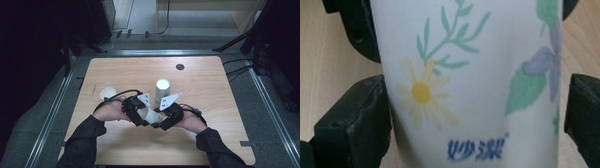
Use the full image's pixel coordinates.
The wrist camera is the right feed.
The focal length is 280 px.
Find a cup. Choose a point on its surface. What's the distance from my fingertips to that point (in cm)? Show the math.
Where the fingertips would meet: at (477, 94), depth ≈ 11.2 cm
Cup: at (467, 84), depth ≈ 7.0 cm
Forward = object depth − fingertip depth = 7.0 − 11.2 = -4.2 cm
Right of the fingertips ≈ -0.6 cm
Down from the fingertips ≈ -0.5 cm
Distance = √(forward² + right² + down²) = √((-4.2)² + (-0.6)² + (-0.5)²) = 4.3 cm
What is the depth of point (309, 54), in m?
0.230
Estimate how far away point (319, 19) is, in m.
0.250
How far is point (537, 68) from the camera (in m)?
0.071
